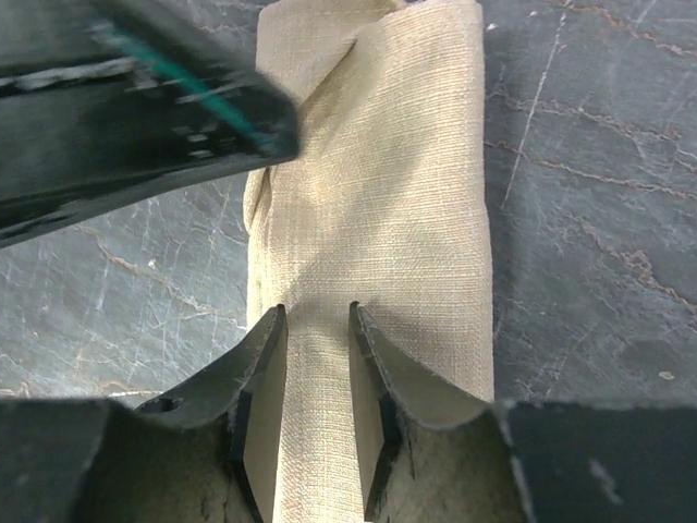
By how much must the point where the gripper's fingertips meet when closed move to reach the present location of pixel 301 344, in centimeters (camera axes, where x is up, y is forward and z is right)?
(-1.2, 1.6, -0.7)

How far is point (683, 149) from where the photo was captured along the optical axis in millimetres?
139

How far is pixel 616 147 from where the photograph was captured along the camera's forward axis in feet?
0.47

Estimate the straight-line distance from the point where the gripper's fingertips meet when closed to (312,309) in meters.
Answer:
0.02

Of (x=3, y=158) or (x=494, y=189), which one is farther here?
(x=494, y=189)

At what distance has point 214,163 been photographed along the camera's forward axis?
0.09m

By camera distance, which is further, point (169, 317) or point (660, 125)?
point (169, 317)

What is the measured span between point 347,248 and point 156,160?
0.08 meters

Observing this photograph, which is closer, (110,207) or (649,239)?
(110,207)

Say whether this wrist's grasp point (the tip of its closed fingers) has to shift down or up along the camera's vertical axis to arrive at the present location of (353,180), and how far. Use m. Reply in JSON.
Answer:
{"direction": "up", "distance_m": 0.045}

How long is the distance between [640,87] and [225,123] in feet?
0.40

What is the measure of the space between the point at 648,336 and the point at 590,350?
0.02 metres

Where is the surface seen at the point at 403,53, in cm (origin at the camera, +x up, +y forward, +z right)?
(6.6, 15.2, 1.7)

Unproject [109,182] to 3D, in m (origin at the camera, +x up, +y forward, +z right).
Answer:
(0.015, 0.086, -0.045)

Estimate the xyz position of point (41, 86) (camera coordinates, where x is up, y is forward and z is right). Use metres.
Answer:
(0.029, 0.075, -0.051)

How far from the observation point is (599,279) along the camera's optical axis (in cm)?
14.7

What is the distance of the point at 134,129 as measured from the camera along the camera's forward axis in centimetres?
8.5

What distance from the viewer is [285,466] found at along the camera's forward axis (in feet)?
0.55

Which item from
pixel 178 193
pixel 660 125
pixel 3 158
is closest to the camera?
pixel 3 158

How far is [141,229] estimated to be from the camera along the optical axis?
0.661 ft

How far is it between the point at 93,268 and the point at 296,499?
5.37 inches

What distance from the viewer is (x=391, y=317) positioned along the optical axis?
157 millimetres

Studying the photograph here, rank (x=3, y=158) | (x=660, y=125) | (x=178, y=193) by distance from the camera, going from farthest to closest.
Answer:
(x=178, y=193)
(x=660, y=125)
(x=3, y=158)

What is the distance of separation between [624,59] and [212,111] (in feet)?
0.41

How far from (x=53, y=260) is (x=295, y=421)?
0.478ft

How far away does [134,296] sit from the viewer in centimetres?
20.3

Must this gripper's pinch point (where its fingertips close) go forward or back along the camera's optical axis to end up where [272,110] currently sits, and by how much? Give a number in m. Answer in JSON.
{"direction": "back", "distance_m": 0.054}
